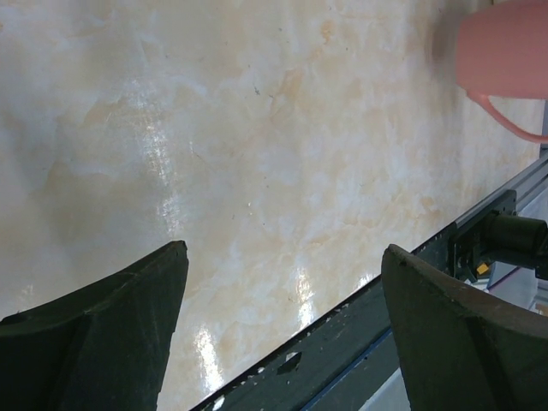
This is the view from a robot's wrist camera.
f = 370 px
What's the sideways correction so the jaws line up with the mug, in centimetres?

Right by 20 centimeters

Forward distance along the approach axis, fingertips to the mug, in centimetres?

19 centimeters

